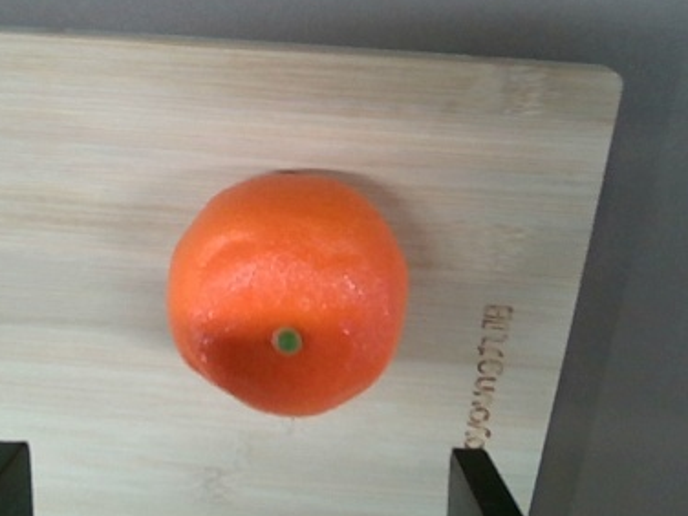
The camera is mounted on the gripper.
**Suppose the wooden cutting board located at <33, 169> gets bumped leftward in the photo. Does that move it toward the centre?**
no

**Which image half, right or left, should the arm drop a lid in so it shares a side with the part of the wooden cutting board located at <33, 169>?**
left

